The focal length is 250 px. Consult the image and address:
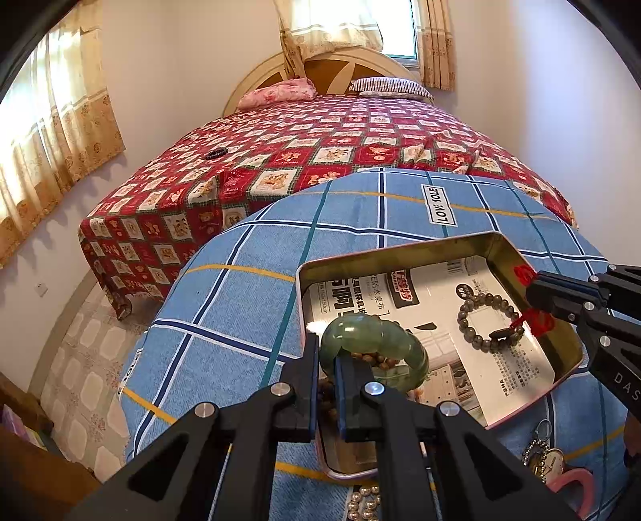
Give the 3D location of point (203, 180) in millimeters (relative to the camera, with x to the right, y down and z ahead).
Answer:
(-279, -223, 498)

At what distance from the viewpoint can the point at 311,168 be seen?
1.461 feet

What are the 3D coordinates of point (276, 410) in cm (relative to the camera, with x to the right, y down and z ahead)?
(-1.5, 4.3, 6.9)

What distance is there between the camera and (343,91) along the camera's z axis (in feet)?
5.592

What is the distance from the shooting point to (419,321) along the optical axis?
0.192 m

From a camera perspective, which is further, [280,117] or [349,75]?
[349,75]

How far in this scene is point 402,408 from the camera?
0.067 m

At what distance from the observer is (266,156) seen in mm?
516

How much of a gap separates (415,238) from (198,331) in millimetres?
239

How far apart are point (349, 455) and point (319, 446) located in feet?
0.143

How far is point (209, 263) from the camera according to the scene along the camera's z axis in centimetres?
25.6

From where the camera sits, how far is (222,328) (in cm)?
19.3

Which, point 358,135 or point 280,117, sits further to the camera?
point 280,117

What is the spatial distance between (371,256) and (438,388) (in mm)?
115

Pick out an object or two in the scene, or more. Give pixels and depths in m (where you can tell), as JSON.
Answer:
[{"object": "pearl strand", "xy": [363, 503]}, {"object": "red patterned cover", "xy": [321, 152], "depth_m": 0.483}, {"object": "green jade bangle", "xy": [377, 347]}, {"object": "grey bead bracelet", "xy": [489, 319]}, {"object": "gold metal tin", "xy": [401, 251], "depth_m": 0.195}]

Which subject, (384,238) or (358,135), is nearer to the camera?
(384,238)

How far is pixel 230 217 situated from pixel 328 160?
236 millimetres

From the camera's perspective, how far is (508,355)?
6.05 inches
